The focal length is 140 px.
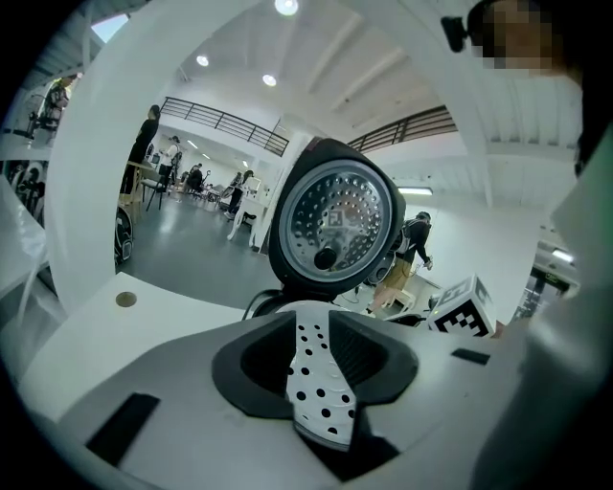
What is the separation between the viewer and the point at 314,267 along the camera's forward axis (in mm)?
277

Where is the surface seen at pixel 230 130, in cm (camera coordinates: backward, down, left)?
(-416.1, -419.2, 296.1)

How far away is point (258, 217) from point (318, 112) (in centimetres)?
524.8

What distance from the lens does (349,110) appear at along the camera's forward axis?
13.286ft

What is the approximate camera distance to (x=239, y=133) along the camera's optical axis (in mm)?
4244

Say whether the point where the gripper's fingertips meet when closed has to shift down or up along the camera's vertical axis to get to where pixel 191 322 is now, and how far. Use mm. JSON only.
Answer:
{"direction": "down", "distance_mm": 146}

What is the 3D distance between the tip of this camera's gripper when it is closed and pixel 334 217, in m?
0.175

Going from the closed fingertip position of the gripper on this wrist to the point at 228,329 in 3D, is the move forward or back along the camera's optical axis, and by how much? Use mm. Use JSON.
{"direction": "back", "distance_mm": 41}

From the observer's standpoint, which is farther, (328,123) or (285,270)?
(328,123)

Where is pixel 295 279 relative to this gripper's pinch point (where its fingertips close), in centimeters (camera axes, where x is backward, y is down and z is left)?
(-14.6, 1.4, 3.4)

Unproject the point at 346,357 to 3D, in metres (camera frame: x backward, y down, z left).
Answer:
(-0.087, 0.083, -0.026)

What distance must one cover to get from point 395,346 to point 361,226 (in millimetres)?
242

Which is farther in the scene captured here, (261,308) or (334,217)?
(334,217)

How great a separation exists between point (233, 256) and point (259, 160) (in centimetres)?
457.8

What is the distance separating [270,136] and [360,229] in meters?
6.234

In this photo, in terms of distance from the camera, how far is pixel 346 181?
226 mm

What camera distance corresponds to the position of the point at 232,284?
4.723 feet

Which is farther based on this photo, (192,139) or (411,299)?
(192,139)

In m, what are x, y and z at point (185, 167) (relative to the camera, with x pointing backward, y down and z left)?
(-3.853, -2.727, 4.457)

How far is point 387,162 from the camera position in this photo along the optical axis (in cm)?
236.6

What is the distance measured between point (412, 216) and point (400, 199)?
337.6cm

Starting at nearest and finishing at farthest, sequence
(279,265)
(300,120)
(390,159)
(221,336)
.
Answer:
(221,336) < (279,265) < (390,159) < (300,120)

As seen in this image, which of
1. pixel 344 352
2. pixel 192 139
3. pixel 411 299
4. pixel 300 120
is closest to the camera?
pixel 344 352

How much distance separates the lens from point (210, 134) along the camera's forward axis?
3856mm

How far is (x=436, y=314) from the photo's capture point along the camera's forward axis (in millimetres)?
132

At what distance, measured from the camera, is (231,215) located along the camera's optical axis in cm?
349.3

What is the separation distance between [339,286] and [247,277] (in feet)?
5.434
